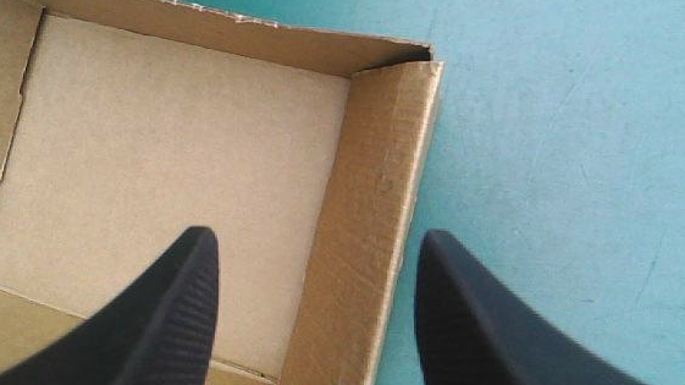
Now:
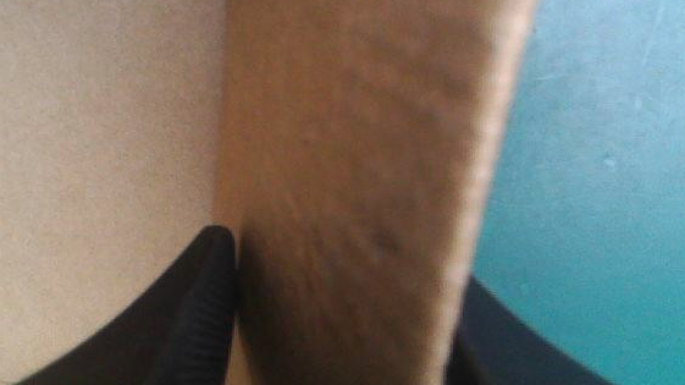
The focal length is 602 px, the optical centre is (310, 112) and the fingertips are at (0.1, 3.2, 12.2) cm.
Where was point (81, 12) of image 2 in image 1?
[273, 137]
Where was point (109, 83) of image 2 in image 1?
[278, 171]
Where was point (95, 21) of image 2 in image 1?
[278, 141]
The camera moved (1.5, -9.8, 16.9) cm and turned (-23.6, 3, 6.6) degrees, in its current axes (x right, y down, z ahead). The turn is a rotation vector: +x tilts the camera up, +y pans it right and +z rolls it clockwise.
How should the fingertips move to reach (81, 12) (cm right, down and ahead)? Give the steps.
Match in image 1: (273, 137)
Lens distortion: small
With the camera's turn undone = (273, 137) rotated by (23.6, -3, -6.6) degrees = (225, -115)
Disparity in x = 225 - 81 = 144 px
Pixels from centre = 225 - 310 = -85 px
Depth = (focal length · move right - pixels from centre · move ahead) / disparity = (602 · 1.5 - (-85) · 16.9) / 144 = (903 - (-1436.5)) / 144 = 2339.5 / 144 = 16.2 cm
Right of the camera = (x - centre x) · depth / focal length = (81 - 310) · 16.2 / 602 = -6.2 cm
Down from the camera = (y - centre y) · depth / focal length = (12 - 112) · 16.2 / 602 = -2.7 cm
Offset = (right, down, depth) - fingertips = (-6.2, -2.7, 16.2) - (0.1, 3.2, 12.2) = (-6.3, -5.9, 4.0) cm
Between the fingers? no
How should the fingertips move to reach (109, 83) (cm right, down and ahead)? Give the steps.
Match in image 1: (278, 171)
Lens distortion: small
With the camera's turn undone = (278, 171) rotated by (23.6, -3, -6.6) degrees = (236, -78)
Disparity in y = -78 - 83 = -161 px
Pixels from centre = -78 - 112 = -190 px
Depth = (focal length · move down - pixels from centre · move ahead) / disparity = (602 · (-9.8) - (-190) · 16.9) / (-161) = (-5899.6 - (-3211)) / (-161) = -2688.6 / (-161) = 16.7 cm
Right of the camera = (x - centre x) · depth / focal length = (109 - 310) · 16.7 / 602 = -5.6 cm
Down from the camera = (y - centre y) · depth / focal length = (83 - 112) · 16.7 / 602 = -0.8 cm
Offset = (right, down, depth) - fingertips = (-5.6, -0.8, 16.7) - (0.1, 3.2, 12.2) = (-5.7, -4.0, 4.5) cm
Between the fingers? no
